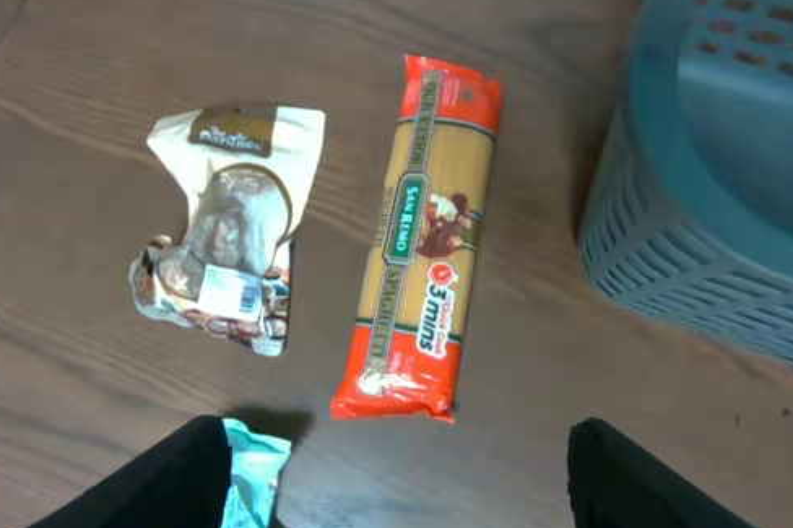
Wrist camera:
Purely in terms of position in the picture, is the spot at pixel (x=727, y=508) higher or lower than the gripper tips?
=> lower
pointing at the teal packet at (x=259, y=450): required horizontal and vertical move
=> 10.2 cm left / 22.5 cm down
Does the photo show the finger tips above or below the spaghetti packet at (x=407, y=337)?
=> below
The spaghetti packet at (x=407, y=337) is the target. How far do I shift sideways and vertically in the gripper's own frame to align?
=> 0.7 cm right / 16.3 cm down
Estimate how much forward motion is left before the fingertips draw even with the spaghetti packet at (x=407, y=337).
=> 27.2 cm
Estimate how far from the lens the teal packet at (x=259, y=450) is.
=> 38.8 cm
